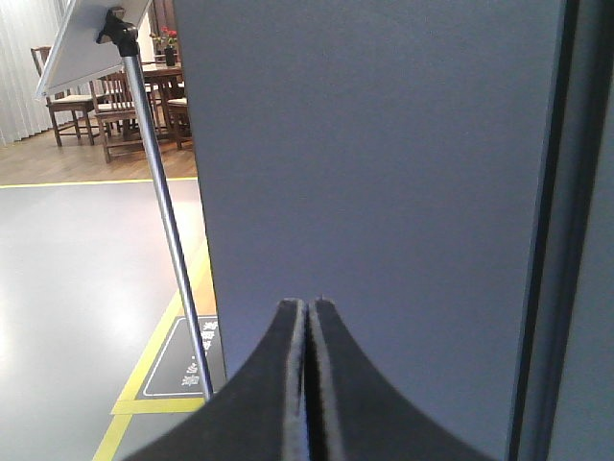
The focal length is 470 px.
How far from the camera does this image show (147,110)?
834mm

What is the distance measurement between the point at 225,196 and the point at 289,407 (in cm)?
47.8

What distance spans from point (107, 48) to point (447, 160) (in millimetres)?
577

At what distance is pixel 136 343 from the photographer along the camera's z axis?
5.510 ft

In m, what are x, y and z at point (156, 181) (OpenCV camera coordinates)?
(-0.276, -0.066, 0.867)

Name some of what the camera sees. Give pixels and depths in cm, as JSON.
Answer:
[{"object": "fridge", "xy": [384, 192], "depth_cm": 53.6}]

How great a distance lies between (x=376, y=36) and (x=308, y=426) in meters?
0.44

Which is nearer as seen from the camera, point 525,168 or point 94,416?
point 525,168

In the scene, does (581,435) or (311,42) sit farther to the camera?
(581,435)

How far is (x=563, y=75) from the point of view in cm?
48.5

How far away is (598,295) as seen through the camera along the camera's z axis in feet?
1.82

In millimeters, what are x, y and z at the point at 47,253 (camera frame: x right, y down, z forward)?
(-1295, 171, 2377)

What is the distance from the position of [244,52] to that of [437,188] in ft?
0.84

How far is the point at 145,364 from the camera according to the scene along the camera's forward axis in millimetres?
1576

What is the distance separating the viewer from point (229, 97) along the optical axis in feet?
1.64

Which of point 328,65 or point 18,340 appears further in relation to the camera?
point 18,340

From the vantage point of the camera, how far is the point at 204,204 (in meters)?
0.54

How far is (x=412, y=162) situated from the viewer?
523 mm
